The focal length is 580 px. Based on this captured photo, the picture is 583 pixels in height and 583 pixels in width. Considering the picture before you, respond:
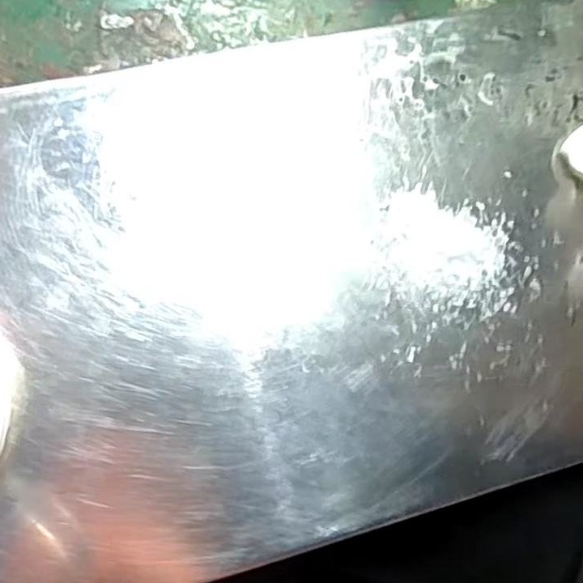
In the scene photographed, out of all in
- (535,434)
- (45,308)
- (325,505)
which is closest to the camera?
(45,308)

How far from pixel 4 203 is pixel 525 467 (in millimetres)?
281

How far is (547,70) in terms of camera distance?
1.095ft

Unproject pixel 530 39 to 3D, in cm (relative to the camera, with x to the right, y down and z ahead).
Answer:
(11.6, -12.2, 33.3)

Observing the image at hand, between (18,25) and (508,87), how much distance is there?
0.799 feet

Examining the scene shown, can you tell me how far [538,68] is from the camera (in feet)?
1.090

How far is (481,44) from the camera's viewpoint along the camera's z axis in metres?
0.325

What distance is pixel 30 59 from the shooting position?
287mm

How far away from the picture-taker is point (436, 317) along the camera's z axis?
0.299 m

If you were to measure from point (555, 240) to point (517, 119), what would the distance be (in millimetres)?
63

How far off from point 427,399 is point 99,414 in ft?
0.520

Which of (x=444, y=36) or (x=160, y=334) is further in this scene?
(x=444, y=36)

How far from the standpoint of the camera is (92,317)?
0.249 metres

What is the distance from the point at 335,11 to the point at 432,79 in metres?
0.066

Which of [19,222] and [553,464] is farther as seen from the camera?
[553,464]

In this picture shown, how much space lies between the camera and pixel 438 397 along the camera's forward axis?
0.960ft

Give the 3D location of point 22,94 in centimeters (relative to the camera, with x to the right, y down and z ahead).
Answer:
(-11.9, -8.5, 25.5)

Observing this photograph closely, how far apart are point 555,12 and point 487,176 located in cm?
9.1

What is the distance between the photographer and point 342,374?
280mm

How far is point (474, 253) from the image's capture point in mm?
309

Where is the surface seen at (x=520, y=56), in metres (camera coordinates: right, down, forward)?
(0.111, -0.113, 0.330)

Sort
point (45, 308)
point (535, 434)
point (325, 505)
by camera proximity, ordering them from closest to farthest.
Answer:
point (45, 308) → point (325, 505) → point (535, 434)

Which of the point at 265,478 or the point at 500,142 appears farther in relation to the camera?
the point at 500,142
